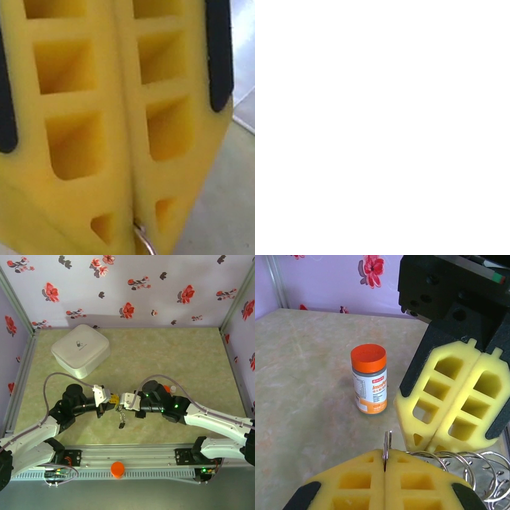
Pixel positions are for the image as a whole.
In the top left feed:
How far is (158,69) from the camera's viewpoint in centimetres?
9.1

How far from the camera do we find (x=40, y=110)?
71mm

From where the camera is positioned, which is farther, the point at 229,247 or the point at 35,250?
the point at 229,247

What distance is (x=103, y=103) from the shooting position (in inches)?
3.05

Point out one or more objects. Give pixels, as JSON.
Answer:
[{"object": "keyring", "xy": [156, 253]}]

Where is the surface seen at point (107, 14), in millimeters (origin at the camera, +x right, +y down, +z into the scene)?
(-3, -18, 78)

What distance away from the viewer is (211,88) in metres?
0.092

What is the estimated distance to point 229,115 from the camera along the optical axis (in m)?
0.095

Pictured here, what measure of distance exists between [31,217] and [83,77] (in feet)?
0.078

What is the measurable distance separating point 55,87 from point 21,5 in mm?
17

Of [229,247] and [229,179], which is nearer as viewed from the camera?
[229,247]

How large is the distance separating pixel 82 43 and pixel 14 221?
1.22 inches

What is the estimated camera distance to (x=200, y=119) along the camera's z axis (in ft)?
0.296

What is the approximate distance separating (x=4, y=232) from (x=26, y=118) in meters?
0.026

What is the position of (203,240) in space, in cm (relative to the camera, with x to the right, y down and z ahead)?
(5.1, 7.8, 33.6)

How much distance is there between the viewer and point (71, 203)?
0.074 metres

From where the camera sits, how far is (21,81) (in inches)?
2.71

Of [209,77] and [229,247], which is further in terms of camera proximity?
[229,247]
